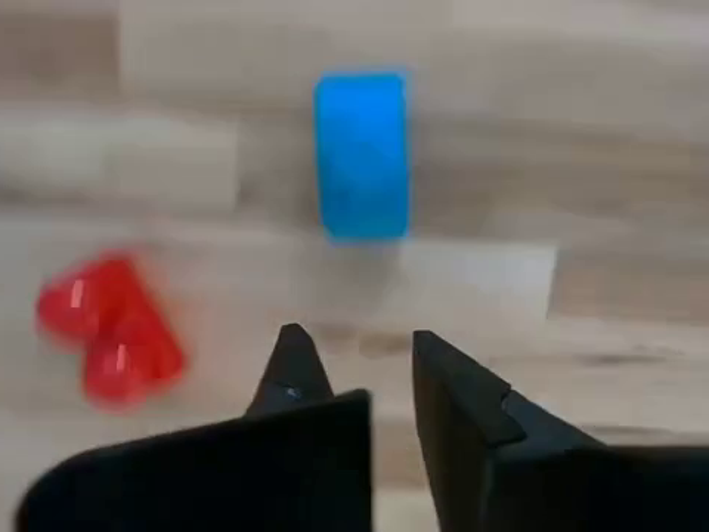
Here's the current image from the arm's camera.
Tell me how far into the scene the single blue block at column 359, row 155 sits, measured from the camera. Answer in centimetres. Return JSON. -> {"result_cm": 16.9}
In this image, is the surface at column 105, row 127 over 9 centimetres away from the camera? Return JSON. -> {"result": true}
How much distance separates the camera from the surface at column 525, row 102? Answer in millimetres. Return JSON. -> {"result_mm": 201}
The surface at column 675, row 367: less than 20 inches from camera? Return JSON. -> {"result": true}
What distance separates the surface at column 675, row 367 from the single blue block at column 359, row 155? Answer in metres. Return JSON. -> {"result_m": 0.187}
